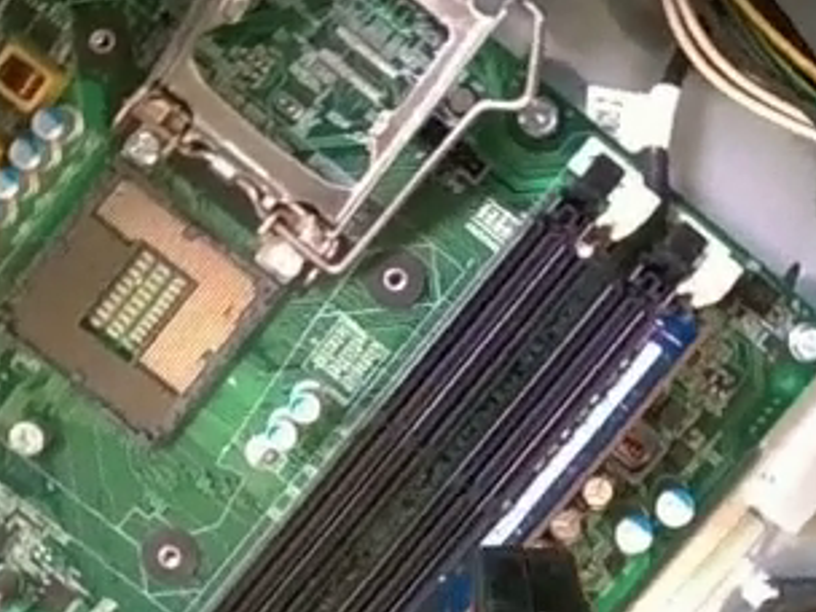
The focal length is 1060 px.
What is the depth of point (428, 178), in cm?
21.4
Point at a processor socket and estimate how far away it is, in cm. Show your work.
Pixel: (138, 291)
Edges: (58, 243), (216, 367)
Apparent size = √((216 - 58)² + (367 - 243)²) = 201 px
Real size ≈ 4.0 cm
Distance from the camera = focal length × real size / apparent size = 1060 × 4.0 / 201 = 21.1 cm
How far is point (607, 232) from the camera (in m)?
0.203
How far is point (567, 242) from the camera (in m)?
0.210
